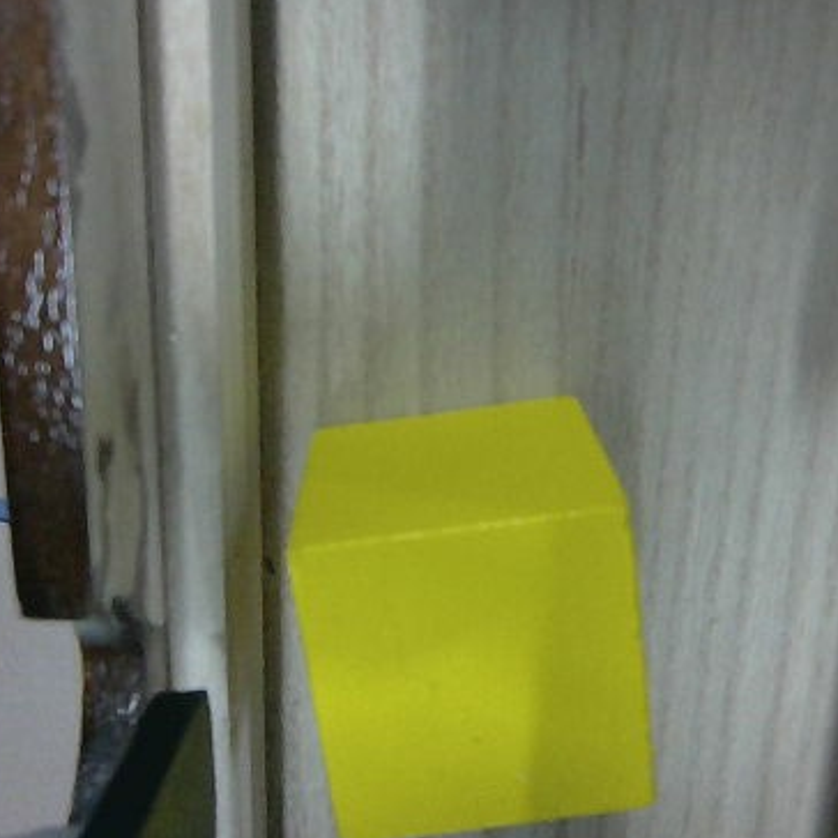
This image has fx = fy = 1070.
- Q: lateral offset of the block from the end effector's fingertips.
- Around 11 millimetres to the left.
